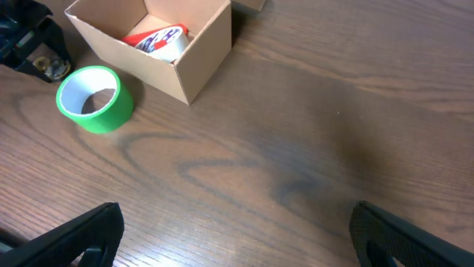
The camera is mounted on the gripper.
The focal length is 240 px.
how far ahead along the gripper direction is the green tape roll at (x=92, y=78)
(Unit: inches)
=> Around 11.5 in to go.
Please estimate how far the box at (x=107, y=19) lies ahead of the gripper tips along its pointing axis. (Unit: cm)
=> 35.2 cm from the fingertips.
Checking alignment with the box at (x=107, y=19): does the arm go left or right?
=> I'm going with left.
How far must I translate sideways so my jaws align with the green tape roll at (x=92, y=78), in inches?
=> About 8.6 in left.
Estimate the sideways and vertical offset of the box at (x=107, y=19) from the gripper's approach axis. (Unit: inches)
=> Move 8.2 in left and 3.0 in up.
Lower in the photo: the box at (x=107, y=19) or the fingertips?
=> The fingertips are lower in the photo.
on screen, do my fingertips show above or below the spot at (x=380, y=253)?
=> In the photo, the fingertips are above the spot at (x=380, y=253).
